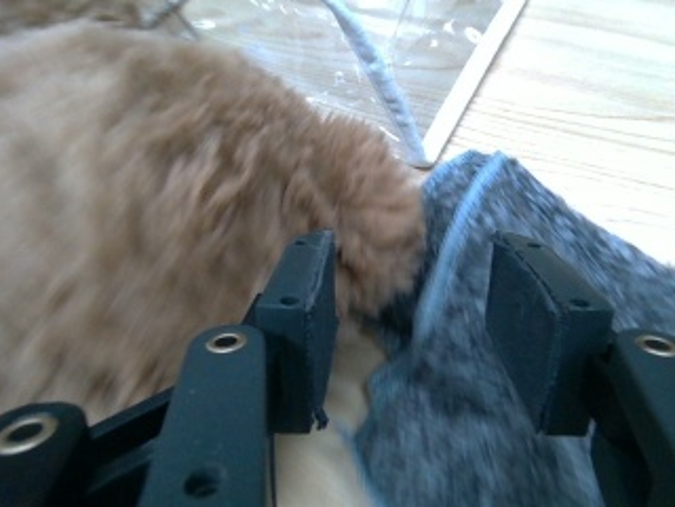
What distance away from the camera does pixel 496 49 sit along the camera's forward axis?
0.822 feet

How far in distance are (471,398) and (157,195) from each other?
0.110 m

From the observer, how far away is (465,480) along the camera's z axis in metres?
0.135

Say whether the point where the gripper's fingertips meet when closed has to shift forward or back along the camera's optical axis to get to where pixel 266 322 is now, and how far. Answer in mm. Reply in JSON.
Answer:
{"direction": "back", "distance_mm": 36}

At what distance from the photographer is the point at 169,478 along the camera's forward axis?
4.8cm

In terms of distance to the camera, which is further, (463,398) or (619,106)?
(619,106)

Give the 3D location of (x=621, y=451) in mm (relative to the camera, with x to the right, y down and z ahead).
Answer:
(41, 29, 63)

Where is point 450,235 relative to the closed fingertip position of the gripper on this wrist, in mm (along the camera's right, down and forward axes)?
(16, -12, 24)

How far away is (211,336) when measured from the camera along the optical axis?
0.236 ft

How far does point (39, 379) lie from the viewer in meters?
0.103

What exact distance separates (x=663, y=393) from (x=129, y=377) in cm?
10.4

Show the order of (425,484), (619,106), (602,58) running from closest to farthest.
(425,484)
(619,106)
(602,58)

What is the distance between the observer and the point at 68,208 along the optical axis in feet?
0.419

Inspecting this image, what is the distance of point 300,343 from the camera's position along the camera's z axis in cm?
7.5

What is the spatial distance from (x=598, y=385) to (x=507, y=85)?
209 mm

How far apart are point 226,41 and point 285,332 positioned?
0.942 feet

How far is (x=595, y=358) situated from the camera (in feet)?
0.231

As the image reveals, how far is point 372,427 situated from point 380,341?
0.108 feet

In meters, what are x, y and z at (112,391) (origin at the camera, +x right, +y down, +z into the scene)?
(-0.050, 0.031, 0.107)

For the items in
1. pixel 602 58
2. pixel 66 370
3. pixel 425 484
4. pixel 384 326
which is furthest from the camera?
pixel 602 58

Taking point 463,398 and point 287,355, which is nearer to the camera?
point 287,355

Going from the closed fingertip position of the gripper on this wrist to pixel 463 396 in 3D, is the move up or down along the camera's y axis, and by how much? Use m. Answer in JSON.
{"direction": "down", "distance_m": 0.038}

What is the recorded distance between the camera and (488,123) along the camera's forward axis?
22.7 cm

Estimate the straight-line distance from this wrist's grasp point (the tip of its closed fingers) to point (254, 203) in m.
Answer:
0.048

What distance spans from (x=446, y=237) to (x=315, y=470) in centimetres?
9.2

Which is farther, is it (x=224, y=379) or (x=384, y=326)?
(x=384, y=326)

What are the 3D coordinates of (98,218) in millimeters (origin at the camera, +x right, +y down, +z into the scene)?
(-63, -9, 127)
